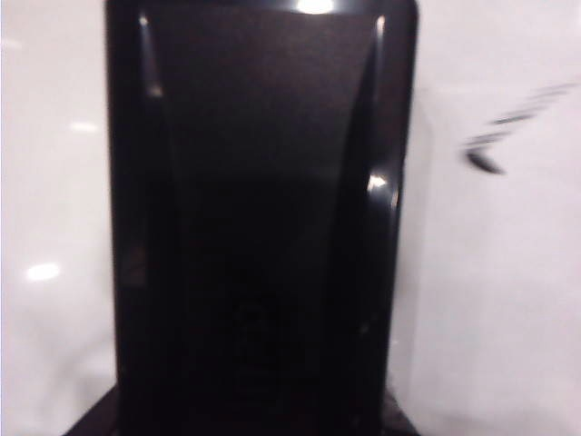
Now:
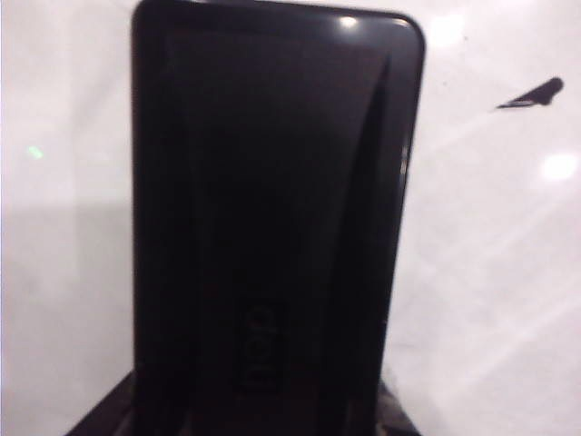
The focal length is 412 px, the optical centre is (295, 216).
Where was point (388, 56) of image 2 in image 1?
moved
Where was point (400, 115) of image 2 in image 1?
on the gripper
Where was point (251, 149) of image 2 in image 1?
moved
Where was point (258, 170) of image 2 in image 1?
moved
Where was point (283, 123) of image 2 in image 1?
moved
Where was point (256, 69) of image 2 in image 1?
moved
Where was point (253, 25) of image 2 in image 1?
moved
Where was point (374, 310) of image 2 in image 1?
on the gripper
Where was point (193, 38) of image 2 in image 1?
on the gripper
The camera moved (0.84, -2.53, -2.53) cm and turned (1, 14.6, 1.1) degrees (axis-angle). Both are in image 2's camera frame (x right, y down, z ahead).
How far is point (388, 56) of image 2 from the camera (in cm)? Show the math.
In image 1: it moved, so can't triangulate
Depth by eye ≈ 6.9 cm
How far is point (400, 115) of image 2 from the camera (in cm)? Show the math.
In image 1: it moves with the camera, so can't triangulate
Depth by eye ≈ 7.1 cm
